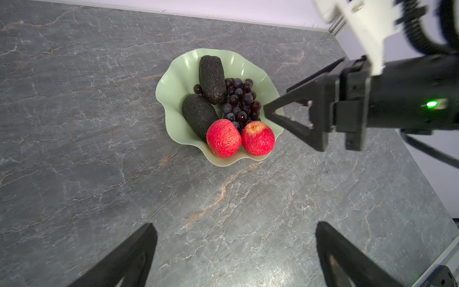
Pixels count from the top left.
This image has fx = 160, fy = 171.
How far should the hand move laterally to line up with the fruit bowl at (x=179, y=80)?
That's 90 mm left.
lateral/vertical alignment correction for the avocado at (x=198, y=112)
Move the gripper 53 mm left and 6 mm up.
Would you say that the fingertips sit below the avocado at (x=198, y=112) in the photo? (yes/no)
Yes.
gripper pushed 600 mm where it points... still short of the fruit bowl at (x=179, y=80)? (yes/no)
no
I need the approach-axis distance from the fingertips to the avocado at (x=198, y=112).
About 205 mm.
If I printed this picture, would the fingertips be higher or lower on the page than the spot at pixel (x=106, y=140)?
The fingertips are lower in the picture.
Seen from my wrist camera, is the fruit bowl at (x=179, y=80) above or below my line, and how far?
Shift 49 mm up to line up.
